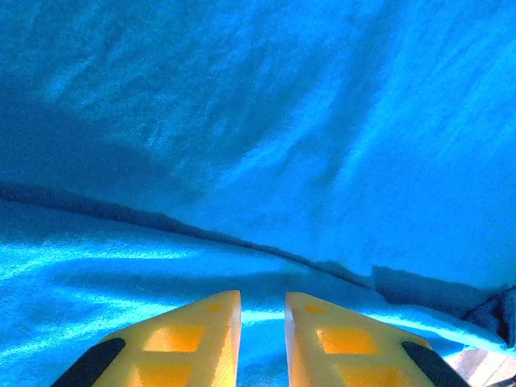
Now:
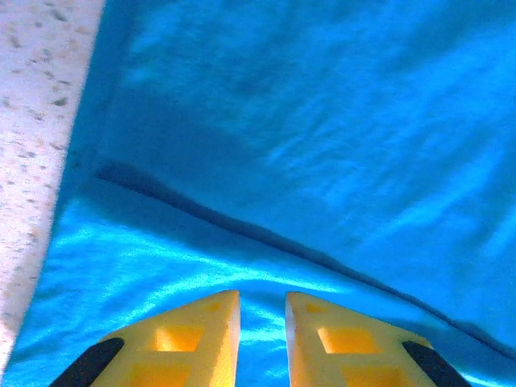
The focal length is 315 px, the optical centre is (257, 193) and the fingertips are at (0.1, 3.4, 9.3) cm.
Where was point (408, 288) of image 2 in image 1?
[266, 239]
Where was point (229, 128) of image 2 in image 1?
out of view
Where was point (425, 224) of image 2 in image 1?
[272, 167]
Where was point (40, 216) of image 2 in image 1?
out of view
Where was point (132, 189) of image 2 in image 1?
out of view
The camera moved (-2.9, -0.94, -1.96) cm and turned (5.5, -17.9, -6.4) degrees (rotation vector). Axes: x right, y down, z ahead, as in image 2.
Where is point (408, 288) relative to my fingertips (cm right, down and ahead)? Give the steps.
In image 1: (266, 239)
Lens distortion: small
With the camera's turn undone = (266, 239) rotated by (-5.5, 17.9, 6.4) degrees = (362, 281)
Shift in x = 362 - 408 = -46 px
Pixels from centre = 362 - 257 = 105 px
Depth = (focal length · move right - pixels from centre · move ahead) / shift = (315 · (-2.9) - 105 · (-1.96)) / (-46) = (-913.5 - (-205.8)) / (-46) = -707.7 / (-46) = 15.4 cm
Right of the camera = (x - centre x) · depth / focal length = (408 - 257) · 15.4 / 315 = 7.4 cm
Down from the camera = (y - centre y) · depth / focal length = (288 - 193) · 15.4 / 315 = 4.6 cm
Offset = (right, down, depth) - fingertips = (7.4, 4.6, 15.4) - (0.1, 3.4, 9.3) = (7.3, 1.2, 6.1) cm
Between the fingers? no
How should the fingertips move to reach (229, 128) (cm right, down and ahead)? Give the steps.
In image 1: out of view, so can't triangulate
Depth ≈ 11.1 cm
Right of the camera = (x - centre x) · depth / focal length = (229 - 257) · 11.1 / 315 = -1.0 cm
Down from the camera = (y - centre y) · depth / focal length = (128 - 193) · 11.1 / 315 = -2.3 cm
Offset = (right, down, depth) - fingertips = (-1.0, -2.3, 11.1) - (0.1, 3.4, 9.3) = (-1.1, -5.7, 1.8) cm
Between the fingers? no
